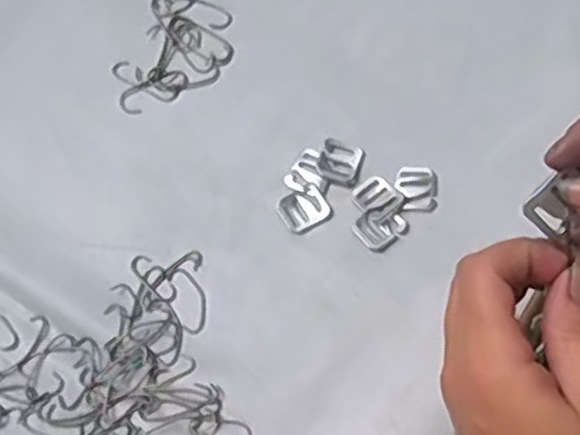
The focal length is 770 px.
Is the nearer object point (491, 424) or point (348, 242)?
point (491, 424)

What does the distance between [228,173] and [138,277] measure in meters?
0.07

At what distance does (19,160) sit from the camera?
0.46m

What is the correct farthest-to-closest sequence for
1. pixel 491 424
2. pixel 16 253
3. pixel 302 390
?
pixel 16 253, pixel 302 390, pixel 491 424

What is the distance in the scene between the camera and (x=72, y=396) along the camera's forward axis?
1.369ft

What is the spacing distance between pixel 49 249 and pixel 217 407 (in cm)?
13.1

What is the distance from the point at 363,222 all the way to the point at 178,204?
4.14 inches

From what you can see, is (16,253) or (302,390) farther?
(16,253)

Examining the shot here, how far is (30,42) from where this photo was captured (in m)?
0.49

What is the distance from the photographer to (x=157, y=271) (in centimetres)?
43.3

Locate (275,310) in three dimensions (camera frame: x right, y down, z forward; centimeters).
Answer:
(-0.7, 5.0, 41.6)

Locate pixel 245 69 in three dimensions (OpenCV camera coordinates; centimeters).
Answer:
(-2.6, -8.8, 46.7)

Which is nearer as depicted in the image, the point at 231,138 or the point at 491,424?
the point at 491,424

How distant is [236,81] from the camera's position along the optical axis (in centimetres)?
46.6

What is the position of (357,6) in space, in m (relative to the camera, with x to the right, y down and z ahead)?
(0.042, -0.130, 0.471)

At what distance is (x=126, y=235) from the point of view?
1.445 ft

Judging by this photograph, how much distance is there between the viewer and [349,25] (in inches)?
18.45

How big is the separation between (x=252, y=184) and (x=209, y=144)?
0.04 metres

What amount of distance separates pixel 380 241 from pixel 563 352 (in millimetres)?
159

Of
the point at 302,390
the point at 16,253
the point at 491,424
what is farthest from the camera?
the point at 16,253

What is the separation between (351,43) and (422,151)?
8.4 cm

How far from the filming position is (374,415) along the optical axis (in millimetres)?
389

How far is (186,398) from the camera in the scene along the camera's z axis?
40.7 cm
